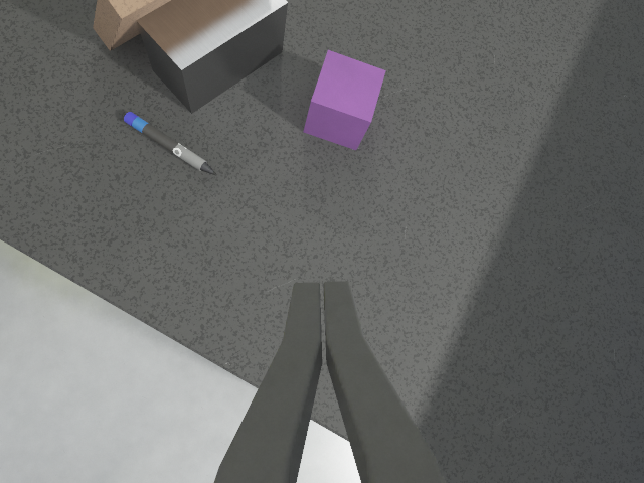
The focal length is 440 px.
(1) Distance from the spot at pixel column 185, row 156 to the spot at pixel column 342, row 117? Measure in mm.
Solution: 135 mm
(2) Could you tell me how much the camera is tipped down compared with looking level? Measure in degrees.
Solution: 73 degrees
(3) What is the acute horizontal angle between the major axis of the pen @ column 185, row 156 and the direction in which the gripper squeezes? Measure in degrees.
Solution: 34 degrees
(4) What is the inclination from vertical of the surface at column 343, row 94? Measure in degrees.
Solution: 90 degrees
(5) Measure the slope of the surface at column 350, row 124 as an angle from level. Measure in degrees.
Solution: 90 degrees
